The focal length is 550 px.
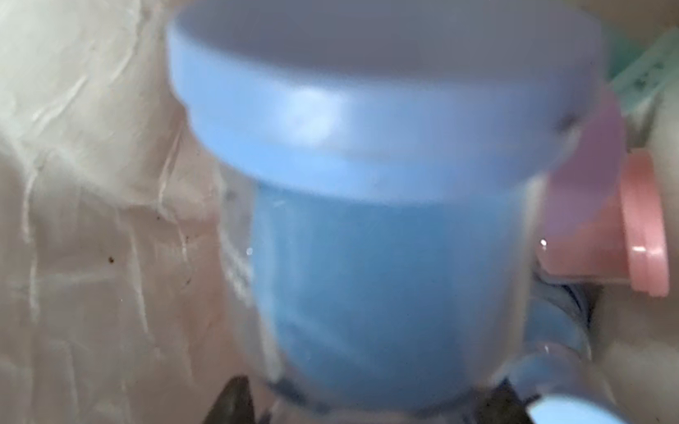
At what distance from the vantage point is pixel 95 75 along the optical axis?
106 millimetres

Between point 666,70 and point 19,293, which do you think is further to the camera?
point 666,70

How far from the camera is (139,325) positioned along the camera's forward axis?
0.509 feet

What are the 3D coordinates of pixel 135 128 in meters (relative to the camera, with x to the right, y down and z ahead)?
(-0.045, -0.018, 0.124)

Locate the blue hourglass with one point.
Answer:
[385,164]

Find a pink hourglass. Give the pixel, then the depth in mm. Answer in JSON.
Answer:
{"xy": [616, 232], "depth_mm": 171}

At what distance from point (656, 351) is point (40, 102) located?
0.661 ft

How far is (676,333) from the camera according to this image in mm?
195

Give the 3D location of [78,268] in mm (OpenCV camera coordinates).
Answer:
(-62, 11, 138)

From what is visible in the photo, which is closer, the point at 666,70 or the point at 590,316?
the point at 666,70

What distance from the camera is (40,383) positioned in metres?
0.132

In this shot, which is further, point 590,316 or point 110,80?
point 590,316

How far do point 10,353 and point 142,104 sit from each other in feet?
0.181

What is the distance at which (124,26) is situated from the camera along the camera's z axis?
0.329 feet

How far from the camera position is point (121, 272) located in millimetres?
150

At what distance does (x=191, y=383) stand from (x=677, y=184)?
0.550ft

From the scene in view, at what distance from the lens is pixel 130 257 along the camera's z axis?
0.152m

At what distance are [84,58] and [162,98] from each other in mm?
23

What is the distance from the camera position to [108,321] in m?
0.147
